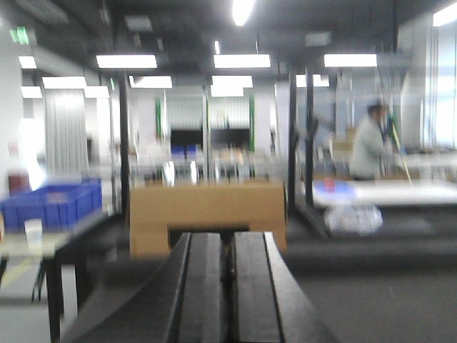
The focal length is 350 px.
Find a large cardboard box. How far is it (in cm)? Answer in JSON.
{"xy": [253, 206], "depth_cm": 102.6}
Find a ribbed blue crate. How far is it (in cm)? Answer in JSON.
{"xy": [61, 205], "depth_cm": 154.6}
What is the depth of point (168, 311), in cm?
7.1
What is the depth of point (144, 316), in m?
0.070
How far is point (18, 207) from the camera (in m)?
1.543
